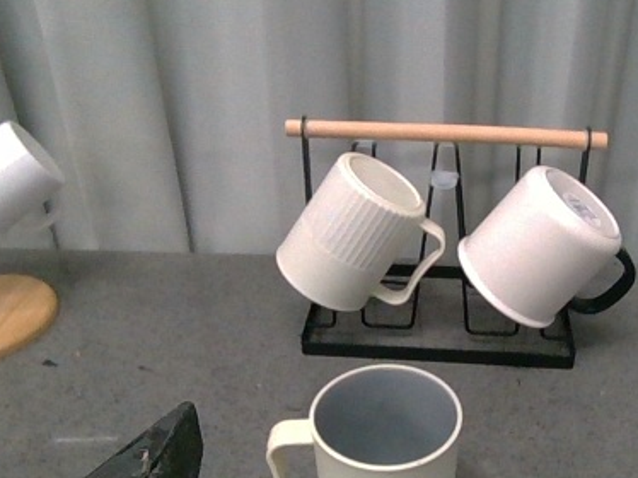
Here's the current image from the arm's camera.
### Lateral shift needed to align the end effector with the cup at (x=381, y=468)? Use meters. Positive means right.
-0.023

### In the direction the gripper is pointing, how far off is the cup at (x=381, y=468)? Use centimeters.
16.9

